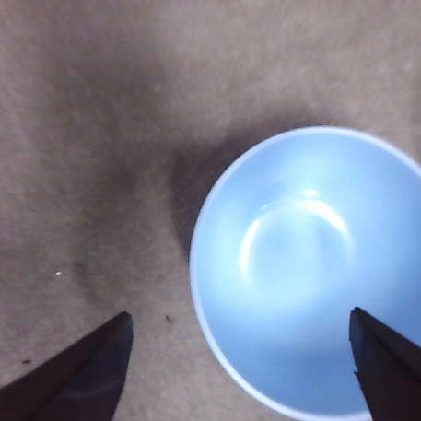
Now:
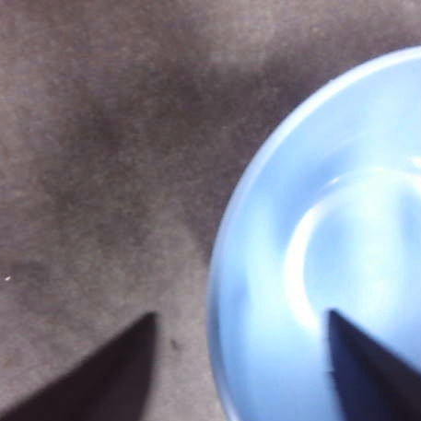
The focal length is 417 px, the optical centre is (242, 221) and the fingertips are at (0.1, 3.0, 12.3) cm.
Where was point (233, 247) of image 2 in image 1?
[205, 242]
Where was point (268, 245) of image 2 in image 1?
[228, 242]
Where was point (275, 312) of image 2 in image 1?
[235, 286]
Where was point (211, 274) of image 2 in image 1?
[191, 262]
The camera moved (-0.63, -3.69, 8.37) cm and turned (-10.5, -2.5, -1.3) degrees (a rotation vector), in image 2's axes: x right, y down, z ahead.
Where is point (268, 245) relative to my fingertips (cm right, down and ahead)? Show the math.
In image 1: (228, 242)
Lens distortion: small
Without the rotation = (228, 242) rotated by (10.5, 2.5, 1.3) degrees = (247, 165)
Shift in y = 165 - 245 = -80 px
Pixels from centre = 165 - 221 = -56 px
Depth = (focal length * move down - pixels from centre * move ahead) / shift = (417 * (-3.69) - (-56) * 8.37) / (-80) = (-1538.73 - (-468.72)) / (-80) = -1070.01 / (-80) = 13.4 cm
Right of the camera = (x - centre x) * depth / focal length = (268 - 242) * 13.4 / 417 = 0.8 cm
Down from the camera = (y - centre y) * depth / focal length = (245 - 221) * 13.4 / 417 = 0.8 cm
Offset = (right, down, depth) - fingertips = (0.8, 0.8, 13.4) - (0.1, 3.0, 12.3) = (0.7, -2.2, 1.1) cm
Would the fingertips close on that exact spot? no
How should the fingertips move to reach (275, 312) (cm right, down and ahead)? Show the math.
In image 1: (235, 286)
Lens distortion: small
Without the rotation = (235, 286) rotated by (10.5, 2.5, 1.3) degrees = (253, 209)
Shift in y = 209 - 312 = -103 px
Pixels from centre = 209 - 221 = -12 px
Depth = (focal length * move down - pixels from centre * move ahead) / shift = (417 * (-3.69) - (-12) * 8.37) / (-103) = (-1538.73 - (-100.44)) / (-103) = -1438.29 / (-103) = 14.0 cm
Right of the camera = (x - centre x) * depth / focal length = (275 - 242) * 14.0 / 417 = 1.1 cm
Down from the camera = (y - centre y) * depth / focal length = (312 - 221) * 14.0 / 417 = 3.1 cm
Offset = (right, down, depth) - fingertips = (1.1, 3.1, 14.0) - (0.1, 3.0, 12.3) = (1.0, 0.1, 1.7) cm
Would the fingertips close on that exact spot? no
